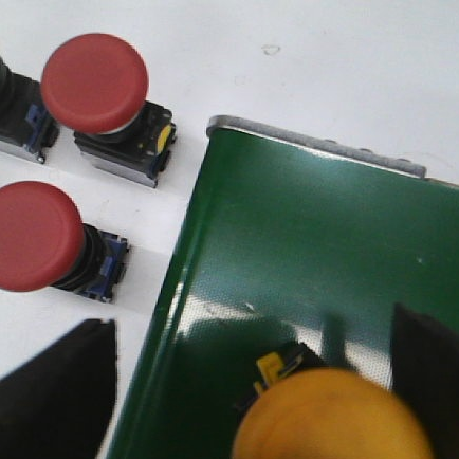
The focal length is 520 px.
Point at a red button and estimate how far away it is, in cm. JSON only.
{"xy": [94, 79], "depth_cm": 18.5}
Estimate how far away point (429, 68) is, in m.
0.269
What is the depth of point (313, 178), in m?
0.183
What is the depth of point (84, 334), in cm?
10.5
